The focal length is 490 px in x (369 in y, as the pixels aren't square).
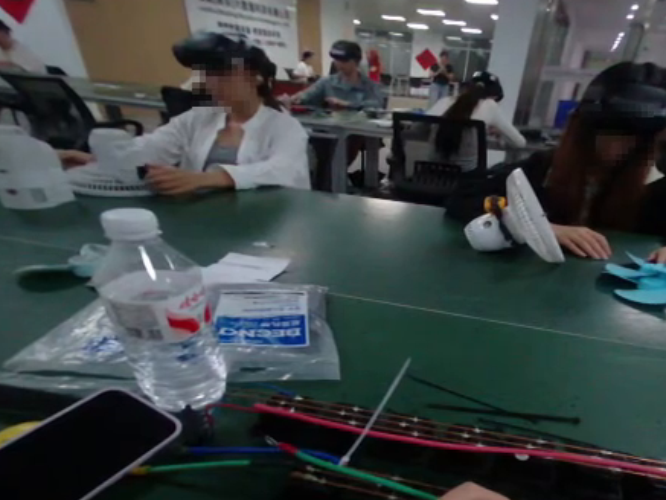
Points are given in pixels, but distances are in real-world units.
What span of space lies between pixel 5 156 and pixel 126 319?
85.7cm

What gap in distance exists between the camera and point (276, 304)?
62.8cm

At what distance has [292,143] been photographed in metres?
1.621

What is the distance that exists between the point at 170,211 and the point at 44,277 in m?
0.487

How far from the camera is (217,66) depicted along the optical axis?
5.535 ft

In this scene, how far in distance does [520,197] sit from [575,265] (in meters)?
0.197

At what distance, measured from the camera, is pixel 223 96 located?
1719 mm

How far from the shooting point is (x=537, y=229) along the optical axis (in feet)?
2.607

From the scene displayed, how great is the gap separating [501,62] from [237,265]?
6.112m

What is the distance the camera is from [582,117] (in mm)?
1029

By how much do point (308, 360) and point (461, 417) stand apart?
18.1cm

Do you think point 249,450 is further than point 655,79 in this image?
No

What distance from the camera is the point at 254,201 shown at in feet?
4.692

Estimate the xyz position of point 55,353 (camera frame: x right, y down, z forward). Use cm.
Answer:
(-27.9, 14.7, 55.8)

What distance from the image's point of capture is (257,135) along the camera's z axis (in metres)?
1.691

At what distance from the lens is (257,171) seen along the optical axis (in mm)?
1441

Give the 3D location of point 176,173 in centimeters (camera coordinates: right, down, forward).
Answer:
(-33.1, -21.0, 127.2)

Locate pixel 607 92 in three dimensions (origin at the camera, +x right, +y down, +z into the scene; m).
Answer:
(0.545, -0.413, 0.981)

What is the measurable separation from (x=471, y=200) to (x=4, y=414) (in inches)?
36.02
